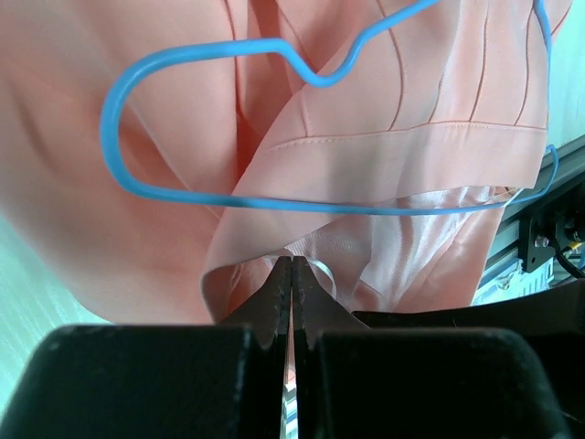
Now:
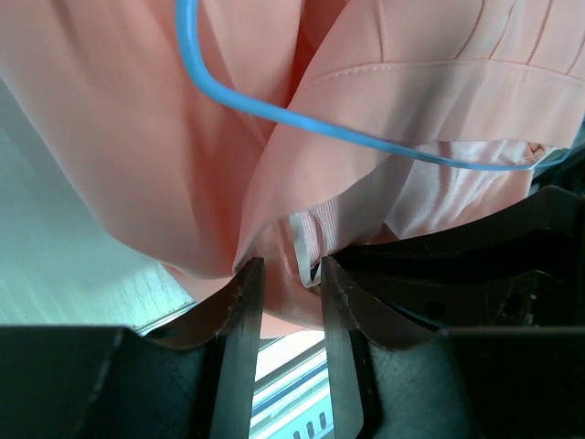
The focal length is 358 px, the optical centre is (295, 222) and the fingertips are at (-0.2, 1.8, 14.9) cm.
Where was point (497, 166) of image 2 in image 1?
[464, 208]
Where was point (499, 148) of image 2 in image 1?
[462, 193]
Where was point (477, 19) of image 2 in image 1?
[400, 98]
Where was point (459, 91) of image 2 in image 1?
[401, 156]
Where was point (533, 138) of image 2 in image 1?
[492, 182]
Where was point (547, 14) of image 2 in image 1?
[482, 78]
